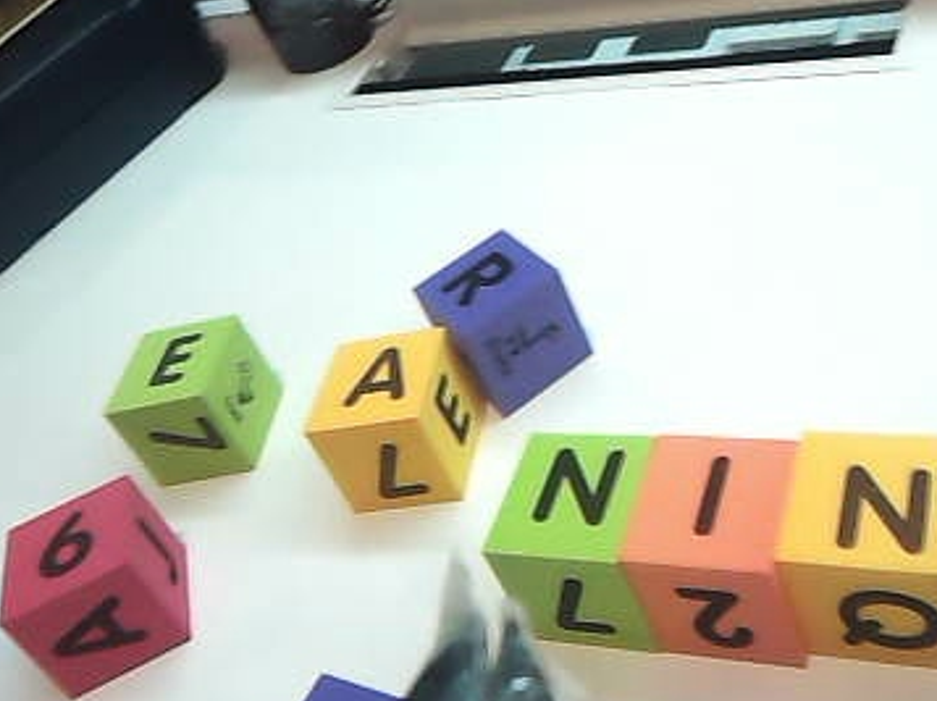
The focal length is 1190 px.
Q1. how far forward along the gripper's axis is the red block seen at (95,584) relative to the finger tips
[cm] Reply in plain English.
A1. Approximately 24.6 centimetres.

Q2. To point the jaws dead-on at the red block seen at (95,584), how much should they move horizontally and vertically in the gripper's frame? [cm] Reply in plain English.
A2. Move 19.0 centimetres left and 29.0 centimetres down.

